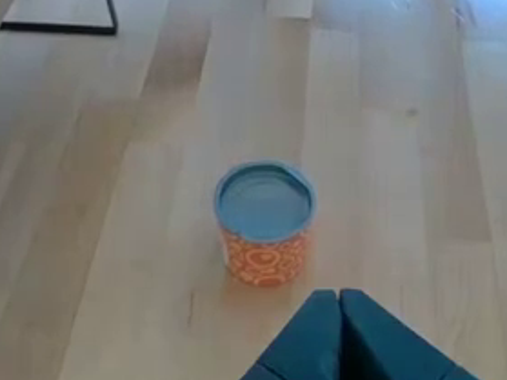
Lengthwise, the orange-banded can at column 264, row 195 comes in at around three inches.
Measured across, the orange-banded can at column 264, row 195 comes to two inches.
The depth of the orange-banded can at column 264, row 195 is fifteen inches.
